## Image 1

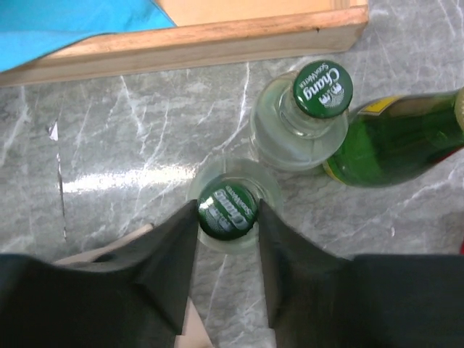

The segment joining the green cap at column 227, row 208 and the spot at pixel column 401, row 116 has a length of 11.4 cm.
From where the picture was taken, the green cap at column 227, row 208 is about 12.3 cm away.
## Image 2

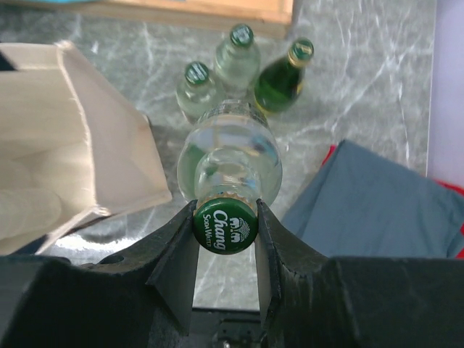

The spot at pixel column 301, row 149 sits 49.8 cm from the camera.
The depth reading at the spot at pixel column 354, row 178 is 45.4 cm.
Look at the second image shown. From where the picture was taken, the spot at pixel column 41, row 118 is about 37.1 cm away.
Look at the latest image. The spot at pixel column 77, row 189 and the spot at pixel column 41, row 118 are 13.7 cm apart.
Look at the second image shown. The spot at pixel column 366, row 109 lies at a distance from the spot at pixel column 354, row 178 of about 14.3 cm.
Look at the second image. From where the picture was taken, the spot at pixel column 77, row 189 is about 46.5 cm away.
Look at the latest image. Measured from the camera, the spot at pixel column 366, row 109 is 51.0 cm away.
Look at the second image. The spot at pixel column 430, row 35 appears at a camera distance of 52.5 cm.
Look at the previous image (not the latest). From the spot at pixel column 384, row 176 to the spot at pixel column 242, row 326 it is 20.3 cm.
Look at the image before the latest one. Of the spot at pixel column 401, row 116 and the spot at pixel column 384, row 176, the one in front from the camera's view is the spot at pixel column 401, row 116.
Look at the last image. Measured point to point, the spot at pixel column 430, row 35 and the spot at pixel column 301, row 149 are 32.9 cm apart.
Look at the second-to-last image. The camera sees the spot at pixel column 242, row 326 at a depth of 28.7 cm.
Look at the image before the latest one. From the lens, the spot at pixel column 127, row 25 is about 28.9 cm away.
